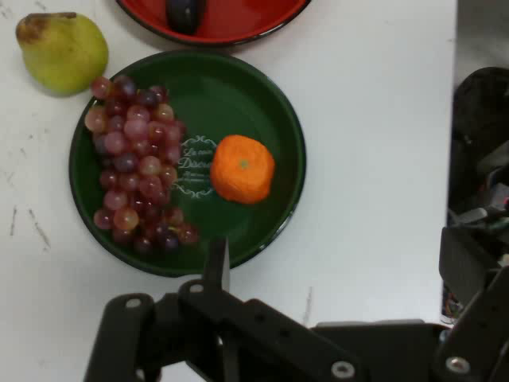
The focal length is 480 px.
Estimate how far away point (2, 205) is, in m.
0.449
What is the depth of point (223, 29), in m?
0.493
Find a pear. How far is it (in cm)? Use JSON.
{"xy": [61, 50], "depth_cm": 43.0}
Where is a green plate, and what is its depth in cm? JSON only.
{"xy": [266, 99], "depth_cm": 45.3}
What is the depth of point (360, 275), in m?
0.434
